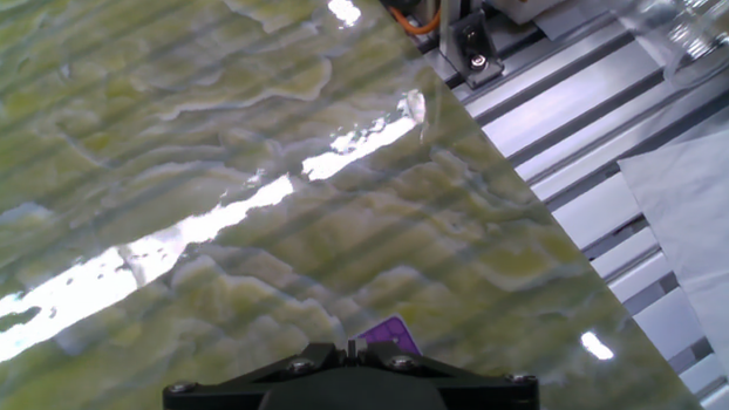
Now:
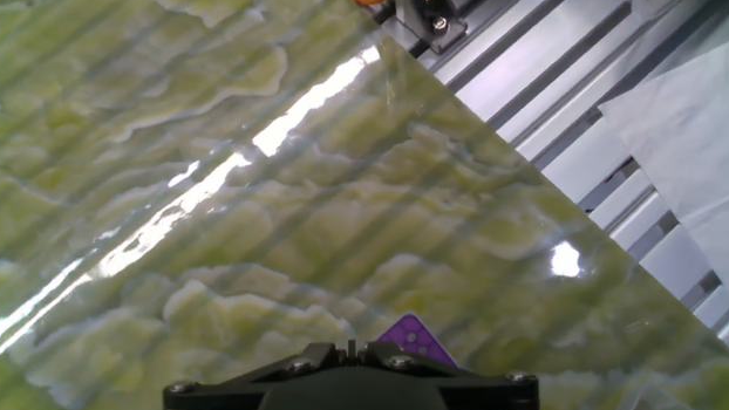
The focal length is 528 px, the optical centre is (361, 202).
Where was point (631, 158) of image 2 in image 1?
[641, 216]
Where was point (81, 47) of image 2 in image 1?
[150, 32]
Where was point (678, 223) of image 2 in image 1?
[678, 285]
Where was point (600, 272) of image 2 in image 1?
[592, 318]
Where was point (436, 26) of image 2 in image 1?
[474, 62]
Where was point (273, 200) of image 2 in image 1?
[293, 195]
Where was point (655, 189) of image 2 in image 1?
[661, 249]
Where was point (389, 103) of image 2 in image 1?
[418, 126]
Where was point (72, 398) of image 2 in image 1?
[71, 343]
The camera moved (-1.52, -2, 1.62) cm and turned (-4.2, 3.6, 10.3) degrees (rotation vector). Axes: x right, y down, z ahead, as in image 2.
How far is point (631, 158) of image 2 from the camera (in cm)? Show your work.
Same point in image 1: (641, 216)
Lens distortion: small
Corrected for the turn = (641, 216) rotated by (4.2, -3.6, -10.3) degrees = (596, 132)
Parallax in x = 596 − 631 = -35 px
Pixels from centre = 596 − 361 = 235 px
Depth = (focal length × move right − pixels from centre × move ahead) / parallax = (528 × (-1.52) − 235 × 1.62) / (-35) = (-802.56 − 380.7) / (-35) = -1183.26 / (-35) = 33.8 cm
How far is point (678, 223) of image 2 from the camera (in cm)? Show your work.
Same point in image 1: (678, 285)
Lens distortion: small
Corrected for the turn = (678, 285) rotated by (4.2, -3.6, -10.3) degrees = (639, 191)
Parallax in x = 639 − 678 = -39 px
Pixels from centre = 639 − 361 = 278 px
Depth = (focal length × move right − pixels from centre × move ahead) / parallax = (528 × (-1.52) − 278 × 1.62) / (-39) = (-802.56 − 450.36) / (-39) = -1252.92 / (-39) = 32.1 cm
